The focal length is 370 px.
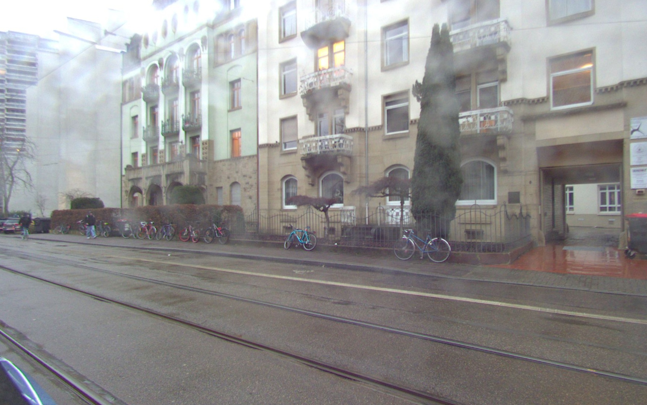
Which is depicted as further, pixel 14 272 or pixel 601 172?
pixel 601 172

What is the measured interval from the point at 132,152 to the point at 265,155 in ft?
61.2

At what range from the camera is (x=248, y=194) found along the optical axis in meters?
25.1

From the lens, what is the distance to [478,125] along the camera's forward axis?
14.9 metres

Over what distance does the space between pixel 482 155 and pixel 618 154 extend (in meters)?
4.65

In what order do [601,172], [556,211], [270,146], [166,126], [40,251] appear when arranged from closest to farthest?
1. [40,251]
2. [601,172]
3. [556,211]
4. [270,146]
5. [166,126]

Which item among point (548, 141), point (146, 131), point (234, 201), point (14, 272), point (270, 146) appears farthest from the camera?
point (146, 131)

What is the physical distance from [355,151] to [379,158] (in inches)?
54.3

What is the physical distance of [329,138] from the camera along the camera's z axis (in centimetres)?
1929

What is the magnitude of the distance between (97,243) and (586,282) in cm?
2281

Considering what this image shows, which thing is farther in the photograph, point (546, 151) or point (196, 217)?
point (196, 217)

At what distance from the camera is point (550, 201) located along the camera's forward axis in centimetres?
1825

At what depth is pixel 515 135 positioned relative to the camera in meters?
14.9

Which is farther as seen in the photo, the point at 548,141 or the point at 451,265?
the point at 548,141

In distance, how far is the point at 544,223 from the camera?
49.9ft

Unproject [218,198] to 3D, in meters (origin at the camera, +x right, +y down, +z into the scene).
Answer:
(-7.84, -0.28, 27.48)

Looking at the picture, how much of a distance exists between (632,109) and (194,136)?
2605 cm

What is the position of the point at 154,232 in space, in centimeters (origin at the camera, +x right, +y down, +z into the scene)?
(-991, 168, 2147)

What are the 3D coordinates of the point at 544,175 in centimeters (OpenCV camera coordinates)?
(922, -111, 1539)

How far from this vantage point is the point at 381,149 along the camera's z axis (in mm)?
19054

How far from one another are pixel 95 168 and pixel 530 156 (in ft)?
162

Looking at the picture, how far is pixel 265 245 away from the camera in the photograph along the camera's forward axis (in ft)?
50.7

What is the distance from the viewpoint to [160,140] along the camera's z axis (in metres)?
31.3
